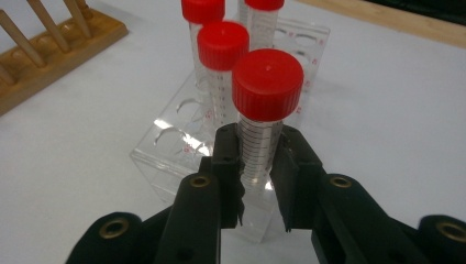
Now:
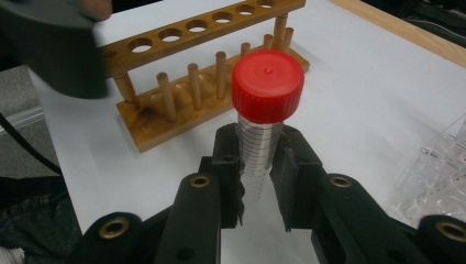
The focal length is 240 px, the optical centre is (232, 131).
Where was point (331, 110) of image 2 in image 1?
[151, 64]
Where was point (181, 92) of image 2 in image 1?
out of view
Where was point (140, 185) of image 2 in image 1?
out of view
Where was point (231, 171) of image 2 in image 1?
on the gripper
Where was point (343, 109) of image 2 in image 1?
[163, 60]
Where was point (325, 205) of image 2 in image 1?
on the gripper
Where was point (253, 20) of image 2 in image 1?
out of view
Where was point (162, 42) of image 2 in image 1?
out of view
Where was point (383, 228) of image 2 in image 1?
on the gripper
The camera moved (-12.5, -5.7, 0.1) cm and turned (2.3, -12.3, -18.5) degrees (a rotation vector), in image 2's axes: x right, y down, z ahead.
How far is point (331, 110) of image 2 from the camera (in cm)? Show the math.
Same point in image 1: (151, 64)
Lens distortion: small
With the camera's turn undone = (151, 64) rotated by (-2.3, 12.3, 18.5) degrees = (227, 63)
Disparity in x = 227 - 331 = -104 px
Pixels from centre = 227 - 232 = -5 px
Depth = (focal length × move right - pixels from centre × move ahead) / disparity = (240 × (-12.5) - (-5) × 0.1) / (-104) = (-3000 - (-0.5)) / (-104) = -2999.5 / (-104) = 28.8 cm
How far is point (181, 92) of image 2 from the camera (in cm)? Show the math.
Same point in image 1: out of view, so can't triangulate
Estimated depth ≈ 28.0 cm
